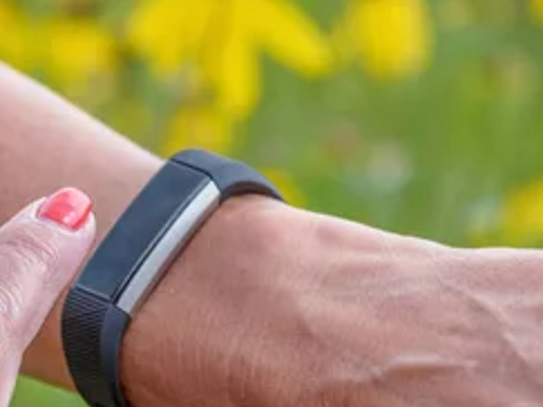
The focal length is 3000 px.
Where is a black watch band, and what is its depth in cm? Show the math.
Location: (139, 278)
Endpoints: (88, 403), (202, 150)
Apparent size = √((202 − 88)² + (403 − 150)²) = 277 px
Actual size ≈ 6.6 cm
Distance from the camera = focal length × actual size / apparent size = 3000 × 6.6 / 277 = 71.5 cm
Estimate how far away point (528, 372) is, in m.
0.652
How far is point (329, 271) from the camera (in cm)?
69.8
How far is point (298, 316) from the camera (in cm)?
69.3
